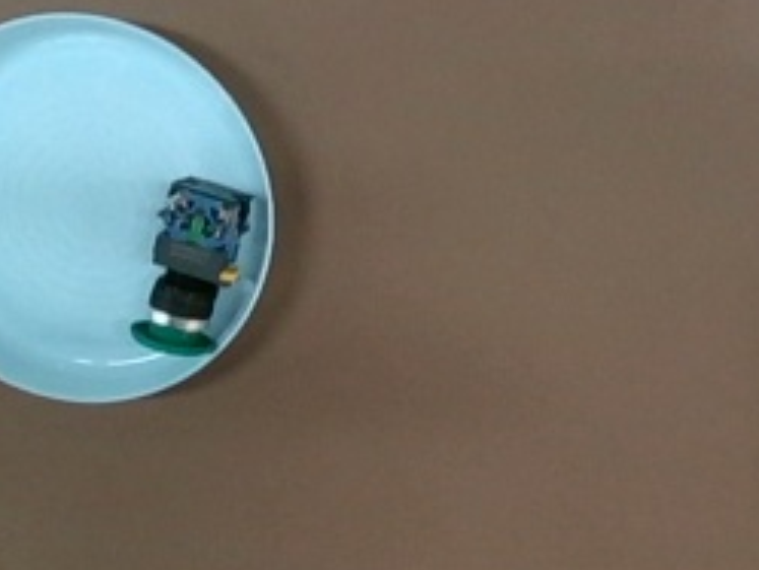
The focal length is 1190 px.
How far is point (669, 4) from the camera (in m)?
0.540
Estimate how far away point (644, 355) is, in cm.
56.8
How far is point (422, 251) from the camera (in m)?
0.564
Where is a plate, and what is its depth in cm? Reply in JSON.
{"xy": [47, 135], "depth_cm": 55.9}
